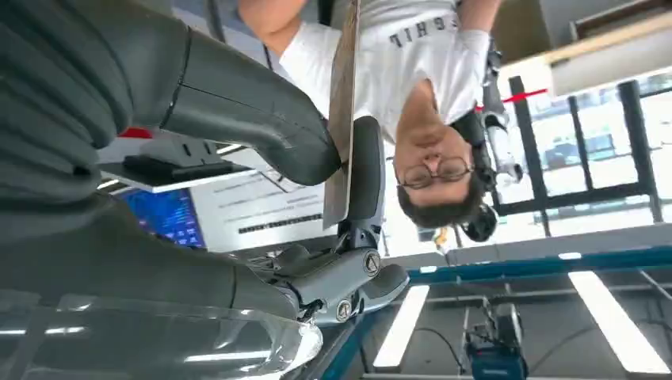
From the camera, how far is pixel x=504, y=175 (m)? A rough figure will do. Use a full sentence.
Relative to the camera, pixel x=504, y=175 sits at a depth of 1.61 m.
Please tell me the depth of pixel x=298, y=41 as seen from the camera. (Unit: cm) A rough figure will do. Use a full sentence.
Pixel x=298, y=41 has a depth from the camera of 72 cm.
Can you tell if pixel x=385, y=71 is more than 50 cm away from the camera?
yes
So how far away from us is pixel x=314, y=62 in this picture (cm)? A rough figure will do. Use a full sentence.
The z-distance from the camera to pixel x=314, y=62 is 75 cm.
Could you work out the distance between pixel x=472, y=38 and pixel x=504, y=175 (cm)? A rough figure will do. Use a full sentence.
Going straight from pixel x=472, y=38 to pixel x=504, y=175 covers 92 cm.
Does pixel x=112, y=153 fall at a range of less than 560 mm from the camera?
no
